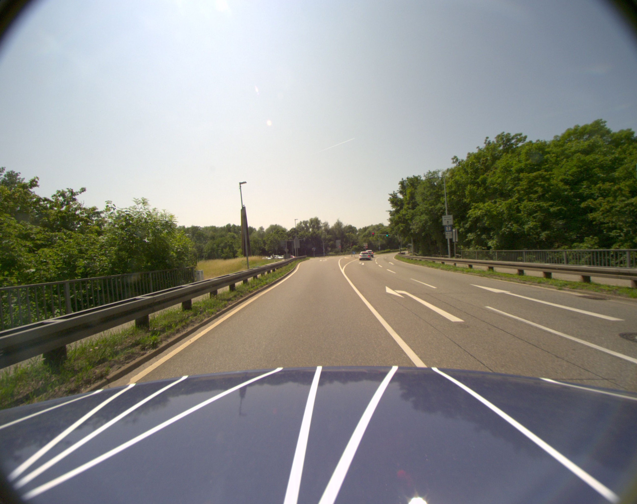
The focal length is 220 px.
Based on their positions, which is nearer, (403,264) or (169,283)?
(169,283)

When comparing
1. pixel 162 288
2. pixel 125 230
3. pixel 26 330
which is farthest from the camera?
pixel 162 288

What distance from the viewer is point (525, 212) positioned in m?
16.5

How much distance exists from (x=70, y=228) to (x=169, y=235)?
4.90 meters

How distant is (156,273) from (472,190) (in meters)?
22.8

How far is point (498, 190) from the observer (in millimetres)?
21921

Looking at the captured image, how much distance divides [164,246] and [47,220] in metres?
5.12

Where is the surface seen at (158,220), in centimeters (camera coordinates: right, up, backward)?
(-634, 134, -881)

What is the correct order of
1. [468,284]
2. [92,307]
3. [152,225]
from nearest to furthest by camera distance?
[92,307], [152,225], [468,284]

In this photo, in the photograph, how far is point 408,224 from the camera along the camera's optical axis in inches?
1313

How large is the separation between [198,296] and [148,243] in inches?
193

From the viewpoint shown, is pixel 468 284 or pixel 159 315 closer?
pixel 159 315

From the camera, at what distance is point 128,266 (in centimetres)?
753

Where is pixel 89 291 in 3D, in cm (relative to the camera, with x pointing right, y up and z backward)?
(-660, -107, -639)

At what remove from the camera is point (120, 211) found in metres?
8.32

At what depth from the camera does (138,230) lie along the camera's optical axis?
7577 mm

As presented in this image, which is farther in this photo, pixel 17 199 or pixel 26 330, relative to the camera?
pixel 17 199

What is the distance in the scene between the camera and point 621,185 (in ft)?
42.6

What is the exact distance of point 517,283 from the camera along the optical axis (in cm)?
949

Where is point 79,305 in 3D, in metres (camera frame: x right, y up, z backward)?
(-6.09, -1.29, -5.66)

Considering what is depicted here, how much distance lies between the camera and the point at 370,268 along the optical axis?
21158 mm

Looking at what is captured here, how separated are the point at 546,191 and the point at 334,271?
1556 centimetres

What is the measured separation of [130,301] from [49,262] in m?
2.15
